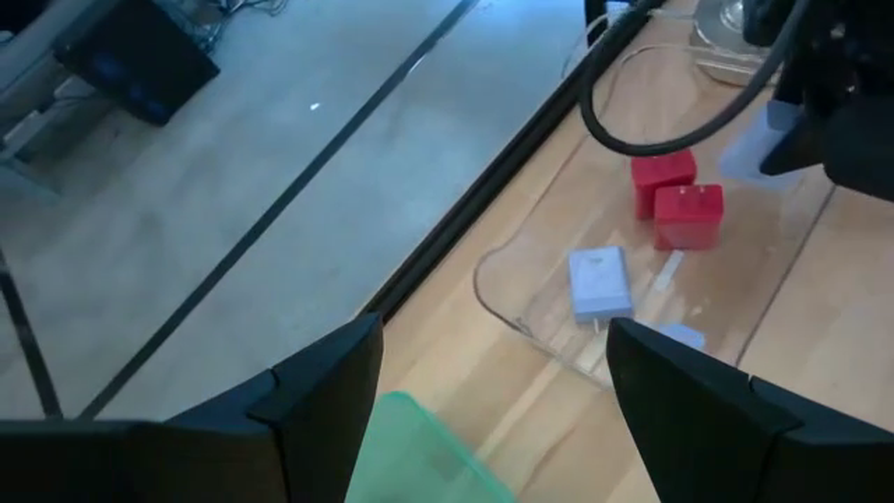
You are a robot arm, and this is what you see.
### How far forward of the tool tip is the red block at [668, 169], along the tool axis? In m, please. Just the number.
0.259

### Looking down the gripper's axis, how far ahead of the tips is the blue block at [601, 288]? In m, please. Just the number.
0.233

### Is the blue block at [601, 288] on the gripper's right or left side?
right

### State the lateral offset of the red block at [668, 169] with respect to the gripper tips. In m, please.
0.159 right

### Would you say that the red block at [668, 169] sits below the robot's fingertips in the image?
no

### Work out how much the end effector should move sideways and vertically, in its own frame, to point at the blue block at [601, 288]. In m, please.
0.109 right, 0.092 down

